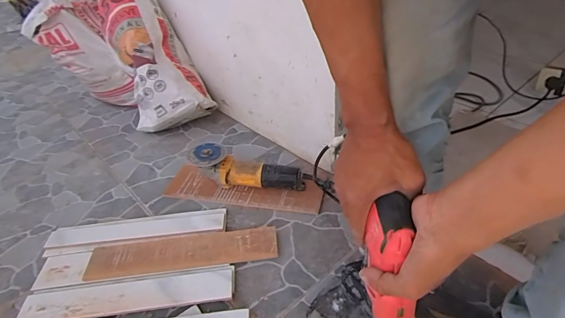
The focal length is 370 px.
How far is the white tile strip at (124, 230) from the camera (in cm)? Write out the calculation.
Edge pixels: (48, 238), (224, 218)
Actual span: about 40.3 cm
Span in pixels = sqrt((224 - 48)^2 + (238 - 218)^2) = 177 px
Distance = focal length * actual span / span in pixels = 370 * 40.3 / 177 = 84.2 cm
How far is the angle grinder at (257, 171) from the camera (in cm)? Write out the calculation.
Edge pixels: (187, 155), (303, 190)
Actual span: about 29.6 cm
Span in pixels = sqrt((303 - 187)^2 + (190 - 155)^2) = 121 px
Distance = focal length * actual span / span in pixels = 370 * 29.6 / 121 = 90.5 cm
